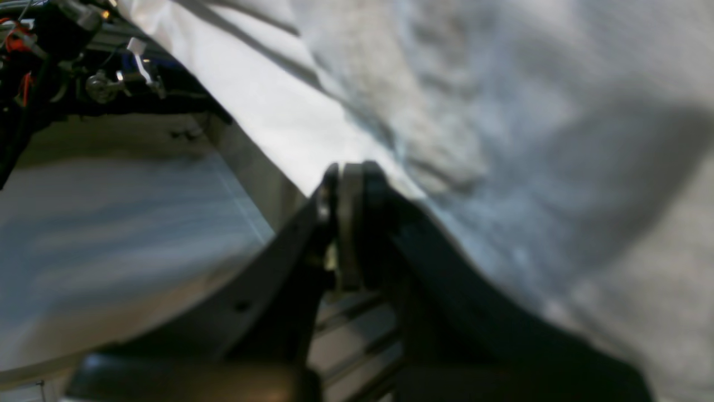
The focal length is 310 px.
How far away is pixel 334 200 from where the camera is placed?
94 mm

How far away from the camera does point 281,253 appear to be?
7.4 cm

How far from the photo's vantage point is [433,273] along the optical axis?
6.8 centimetres

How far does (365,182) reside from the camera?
0.10m

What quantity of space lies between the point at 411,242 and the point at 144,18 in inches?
14.04

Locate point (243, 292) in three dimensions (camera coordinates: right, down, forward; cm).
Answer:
(-2.3, 1.9, 6.2)

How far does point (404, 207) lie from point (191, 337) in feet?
0.20

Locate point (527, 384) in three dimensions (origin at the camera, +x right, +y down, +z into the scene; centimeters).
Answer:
(2.2, 2.3, 3.9)

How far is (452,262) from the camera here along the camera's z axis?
0.07 m

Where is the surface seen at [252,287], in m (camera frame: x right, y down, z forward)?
(-0.022, 0.018, 0.064)

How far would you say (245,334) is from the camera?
5.3 cm

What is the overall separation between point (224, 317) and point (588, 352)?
0.06 meters

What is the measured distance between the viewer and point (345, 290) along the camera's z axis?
0.326ft

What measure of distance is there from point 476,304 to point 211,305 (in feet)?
0.17

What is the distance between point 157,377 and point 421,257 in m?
0.05

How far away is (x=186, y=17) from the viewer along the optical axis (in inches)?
8.79

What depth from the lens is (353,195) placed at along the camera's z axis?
3.65 inches
